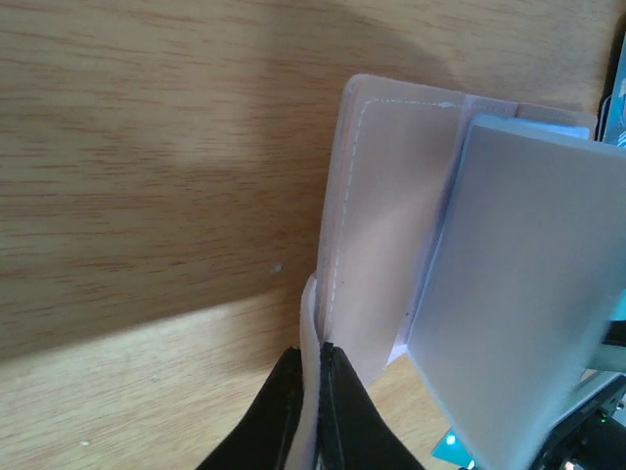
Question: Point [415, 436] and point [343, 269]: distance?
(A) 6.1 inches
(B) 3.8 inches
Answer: A

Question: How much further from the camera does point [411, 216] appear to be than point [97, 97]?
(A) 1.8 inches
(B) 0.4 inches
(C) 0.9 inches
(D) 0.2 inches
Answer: A

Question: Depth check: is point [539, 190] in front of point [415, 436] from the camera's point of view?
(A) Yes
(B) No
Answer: A

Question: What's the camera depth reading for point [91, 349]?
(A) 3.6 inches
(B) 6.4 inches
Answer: A

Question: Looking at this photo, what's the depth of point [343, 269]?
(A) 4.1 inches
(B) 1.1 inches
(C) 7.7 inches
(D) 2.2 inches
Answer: A

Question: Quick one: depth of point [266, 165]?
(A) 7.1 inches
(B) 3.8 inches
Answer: B

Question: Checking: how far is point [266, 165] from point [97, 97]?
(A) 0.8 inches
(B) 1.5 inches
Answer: B

